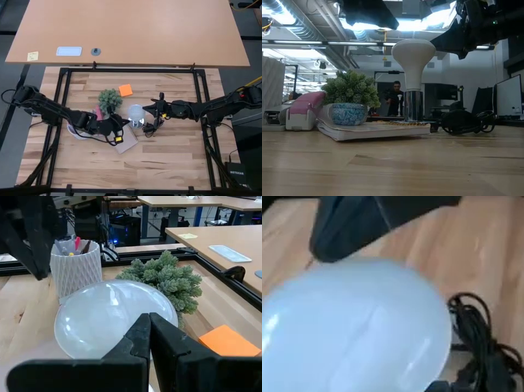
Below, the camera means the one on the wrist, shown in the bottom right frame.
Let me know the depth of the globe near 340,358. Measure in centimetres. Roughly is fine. about 16 centimetres
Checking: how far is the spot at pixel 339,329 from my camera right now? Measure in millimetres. about 168 millimetres
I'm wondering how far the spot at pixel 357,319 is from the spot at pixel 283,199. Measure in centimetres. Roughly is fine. about 53 centimetres
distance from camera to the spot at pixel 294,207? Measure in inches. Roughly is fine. about 25 inches
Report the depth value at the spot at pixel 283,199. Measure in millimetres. about 652 millimetres
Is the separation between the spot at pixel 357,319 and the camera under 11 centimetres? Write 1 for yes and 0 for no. 0
